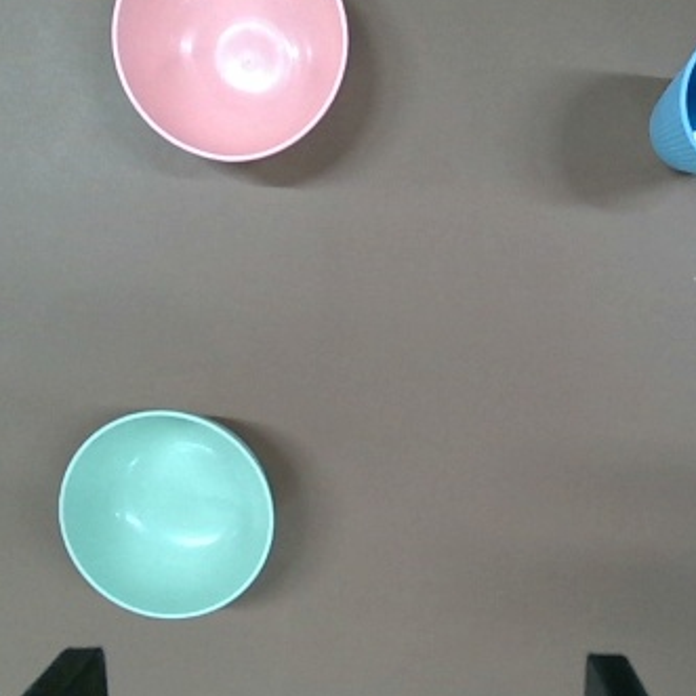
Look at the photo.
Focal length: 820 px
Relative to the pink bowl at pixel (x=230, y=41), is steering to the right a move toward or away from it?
away from
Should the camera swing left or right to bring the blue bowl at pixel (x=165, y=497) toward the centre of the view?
left
